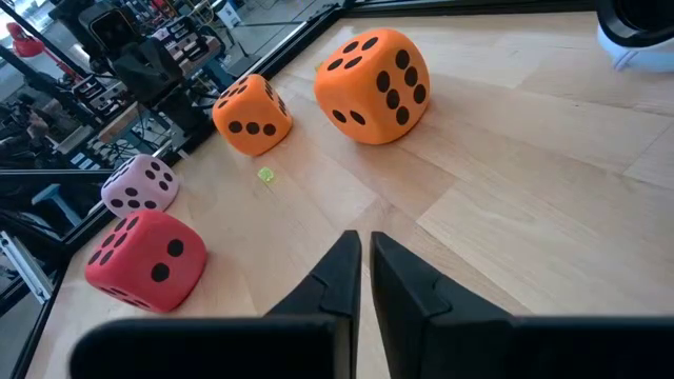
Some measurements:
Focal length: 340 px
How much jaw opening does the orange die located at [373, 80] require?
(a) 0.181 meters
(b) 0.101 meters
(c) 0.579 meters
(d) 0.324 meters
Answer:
(b) 0.101 meters
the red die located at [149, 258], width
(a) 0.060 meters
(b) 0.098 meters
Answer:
(b) 0.098 meters
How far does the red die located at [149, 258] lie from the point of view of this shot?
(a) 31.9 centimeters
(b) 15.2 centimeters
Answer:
(a) 31.9 centimeters
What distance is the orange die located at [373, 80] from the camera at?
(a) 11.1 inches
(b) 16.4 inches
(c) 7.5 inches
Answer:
(a) 11.1 inches
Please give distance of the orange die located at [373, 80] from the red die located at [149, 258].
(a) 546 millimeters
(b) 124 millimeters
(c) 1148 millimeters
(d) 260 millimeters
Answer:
(d) 260 millimeters
